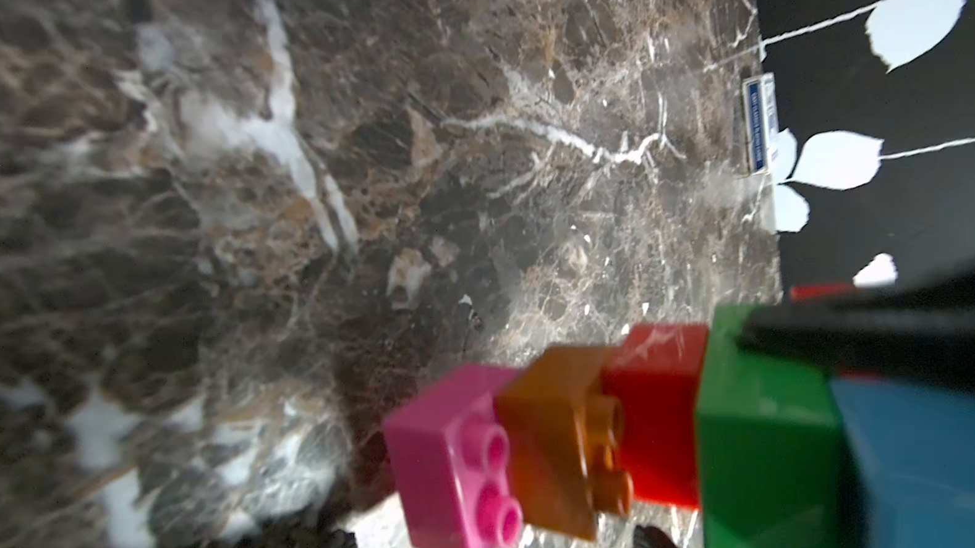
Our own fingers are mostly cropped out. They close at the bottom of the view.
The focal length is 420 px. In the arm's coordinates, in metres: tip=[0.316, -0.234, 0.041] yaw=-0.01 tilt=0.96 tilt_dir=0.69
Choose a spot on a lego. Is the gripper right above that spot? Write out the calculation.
Lego: pixel (447, 440)
Going straight down, the gripper lands at: (489, 545)
Offset right in the picture ≈ -0.018 m
Offset up in the picture ≈ 0.025 m
Picture right, in the arm's axes = (cos(yaw), sin(yaw)) = (cos(-0.01), sin(-0.01)) = (1.000, -0.010)
Picture up, in the arm's axes = (-sin(yaw), cos(yaw)) = (0.010, 1.000)
Move = offset right · picture right + offset up · picture up = -0.018 · (1.000, -0.010) + 0.025 · (0.010, 1.000) = (-0.018, 0.025) m
Goal = tip + move = (0.316, -0.234) + (-0.018, 0.025) = (0.298, -0.209) m
Length of the move = √((-0.018)² + 0.025²) = 0.031 m
Lined up (within 0.02 m)? 0.031 ≥ 0.02, so no
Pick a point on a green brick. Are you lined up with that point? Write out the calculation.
Green brick: pixel (768, 420)
Going straight down, the gripper lands at: (489, 545)
Offset right in the picture ≈ 0.006 m
Offset up in the picture ≈ 0.031 m
Picture right, in the arm's axes = (cos(yaw), sin(yaw)) = (cos(-0.01), sin(-0.01)) = (1.000, -0.010)
Picture up, in the arm's axes = (-sin(yaw), cos(yaw)) = (0.010, 1.000)
Move = offset right · picture right + offset up · picture up = 0.006 · (1.000, -0.010) + 0.031 · (0.010, 1.000) = (0.006, 0.031) m
Goal = tip + move = (0.316, -0.234) + (0.006, 0.031) = (0.322, -0.203) m
Length of the move = √(0.006² + 0.031²) = 0.032 m
Lined up (within 0.02 m)? 0.032 ≥ 0.02, so no
